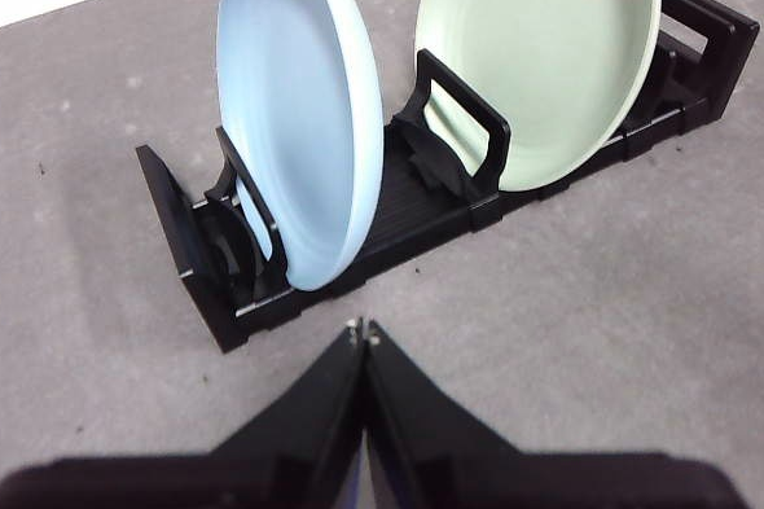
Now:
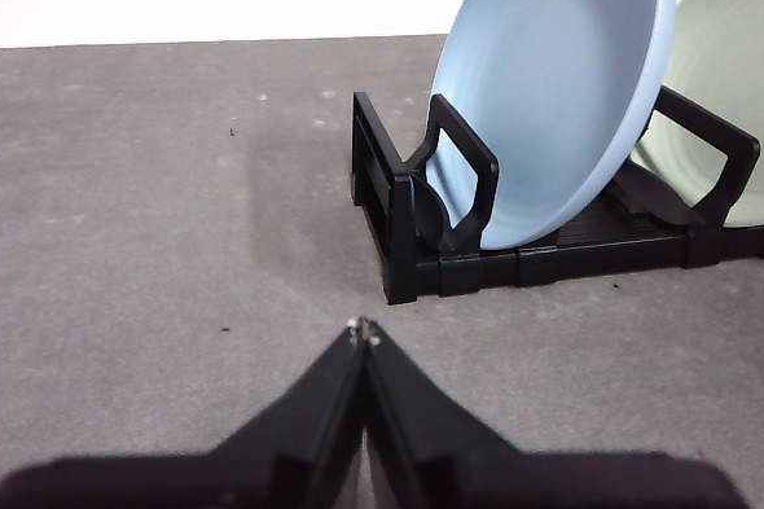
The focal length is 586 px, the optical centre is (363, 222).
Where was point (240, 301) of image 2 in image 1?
[87, 392]
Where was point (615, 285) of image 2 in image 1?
[417, 270]
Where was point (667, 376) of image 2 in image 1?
[455, 360]
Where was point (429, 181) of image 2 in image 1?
[241, 203]
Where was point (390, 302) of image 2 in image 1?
[224, 351]
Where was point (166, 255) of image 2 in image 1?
[8, 358]
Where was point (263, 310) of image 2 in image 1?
[111, 396]
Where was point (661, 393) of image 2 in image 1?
[449, 380]
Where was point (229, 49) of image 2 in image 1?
[17, 38]
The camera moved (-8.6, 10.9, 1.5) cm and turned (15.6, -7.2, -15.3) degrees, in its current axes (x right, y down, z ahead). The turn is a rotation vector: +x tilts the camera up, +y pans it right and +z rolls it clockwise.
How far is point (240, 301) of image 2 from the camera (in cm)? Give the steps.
In image 1: (87, 392)
Lens distortion: small
Corrected for the turn = (87, 392) rotated by (-15.6, 7.2, 15.3) degrees = (91, 489)
Parallax in y = 489 - 301 = 188 px
Pixels from centre = 489 - 222 = 267 px
Depth = (focal length * move down - pixels from centre * move ahead) / parallax = (586 * 10.9 - 267 * 1.5) / 188 = (6387.4 - 400.5) / 188 = 5986.9 / 188 = 31.8 cm
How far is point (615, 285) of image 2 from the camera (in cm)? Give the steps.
In image 1: (417, 270)
Lens distortion: small
Corrected for the turn = (417, 270) rotated by (-15.6, 7.2, 15.3) degrees = (460, 464)
Parallax in y = 464 - 285 = 179 px
Pixels from centre = 464 - 222 = 242 px
Depth = (focal length * move down - pixels from centre * move ahead) / parallax = (586 * 10.9 - 242 * 1.5) / 179 = (6387.4 - 363) / 179 = 6024.4 / 179 = 33.7 cm
